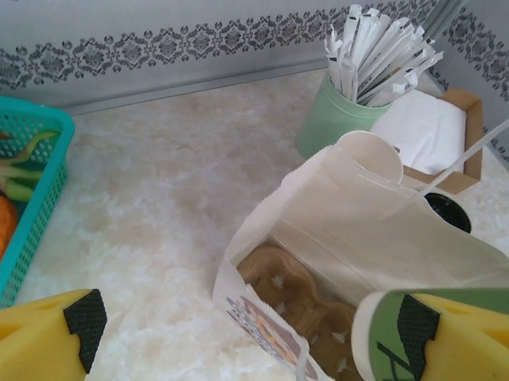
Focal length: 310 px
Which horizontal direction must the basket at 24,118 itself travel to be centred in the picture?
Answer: Right.
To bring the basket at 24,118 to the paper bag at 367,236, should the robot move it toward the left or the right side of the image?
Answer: Right.
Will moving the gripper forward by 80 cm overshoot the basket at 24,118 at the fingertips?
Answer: Yes.
